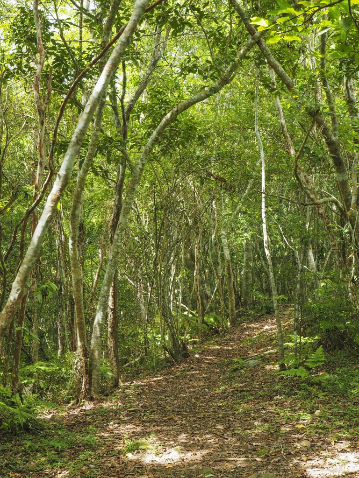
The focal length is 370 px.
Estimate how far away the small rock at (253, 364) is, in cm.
778.9
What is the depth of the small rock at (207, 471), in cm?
356.2
